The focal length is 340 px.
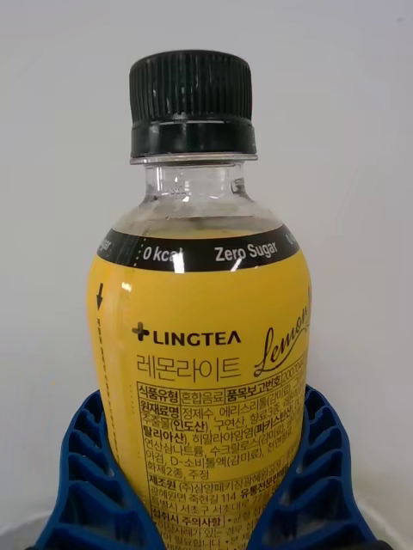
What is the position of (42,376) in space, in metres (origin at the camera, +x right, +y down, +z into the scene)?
(-0.149, 0.093, 0.307)

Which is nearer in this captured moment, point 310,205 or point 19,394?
point 310,205

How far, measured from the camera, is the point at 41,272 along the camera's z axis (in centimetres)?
27.3

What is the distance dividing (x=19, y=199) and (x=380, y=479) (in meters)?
0.380

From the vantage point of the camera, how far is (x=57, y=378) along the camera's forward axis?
30.6cm

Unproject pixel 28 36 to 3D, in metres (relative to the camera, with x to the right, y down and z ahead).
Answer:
(-0.121, -0.164, 0.229)

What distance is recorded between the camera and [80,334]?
29.0 cm

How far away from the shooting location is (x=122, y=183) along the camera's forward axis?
0.817 feet

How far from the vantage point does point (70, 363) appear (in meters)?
0.298

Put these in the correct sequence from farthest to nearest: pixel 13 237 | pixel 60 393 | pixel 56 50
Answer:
pixel 60 393
pixel 13 237
pixel 56 50

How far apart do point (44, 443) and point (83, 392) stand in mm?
84

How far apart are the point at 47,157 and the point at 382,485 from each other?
38.7 centimetres

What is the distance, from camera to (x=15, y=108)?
9.40 inches

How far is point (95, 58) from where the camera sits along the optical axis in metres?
0.232

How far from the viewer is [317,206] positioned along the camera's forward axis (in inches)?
9.56

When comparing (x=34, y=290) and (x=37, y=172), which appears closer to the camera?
(x=37, y=172)

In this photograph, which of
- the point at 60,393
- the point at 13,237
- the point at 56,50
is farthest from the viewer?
the point at 60,393

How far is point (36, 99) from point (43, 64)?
2.3cm

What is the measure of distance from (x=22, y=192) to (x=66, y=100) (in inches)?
2.97

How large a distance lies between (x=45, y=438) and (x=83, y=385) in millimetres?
83

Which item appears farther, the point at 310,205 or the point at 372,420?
the point at 372,420

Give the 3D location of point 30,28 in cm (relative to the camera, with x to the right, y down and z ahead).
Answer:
(-11.9, -16.9, 22.8)

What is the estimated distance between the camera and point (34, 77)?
0.233 metres
